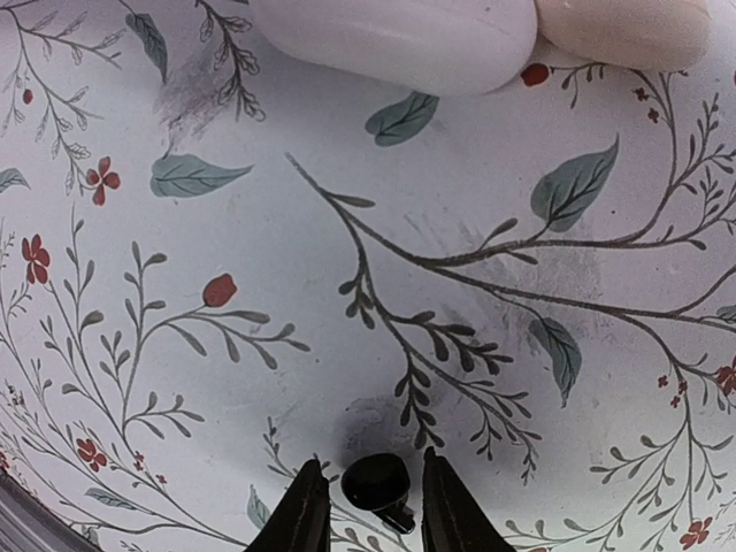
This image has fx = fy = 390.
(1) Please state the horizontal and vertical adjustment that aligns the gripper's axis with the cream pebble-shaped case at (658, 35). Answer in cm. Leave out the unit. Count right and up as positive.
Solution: [6.4, 11.0]
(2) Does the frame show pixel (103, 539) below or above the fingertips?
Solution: below
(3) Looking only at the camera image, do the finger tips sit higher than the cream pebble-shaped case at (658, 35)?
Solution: no
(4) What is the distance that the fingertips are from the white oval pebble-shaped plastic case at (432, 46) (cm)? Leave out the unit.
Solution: 10.1
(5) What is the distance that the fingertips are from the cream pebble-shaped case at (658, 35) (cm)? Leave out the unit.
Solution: 12.9
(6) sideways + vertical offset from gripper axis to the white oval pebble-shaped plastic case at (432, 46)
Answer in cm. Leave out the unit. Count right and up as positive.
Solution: [1.1, 9.8]
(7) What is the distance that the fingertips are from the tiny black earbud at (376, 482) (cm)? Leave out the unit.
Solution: 0.6
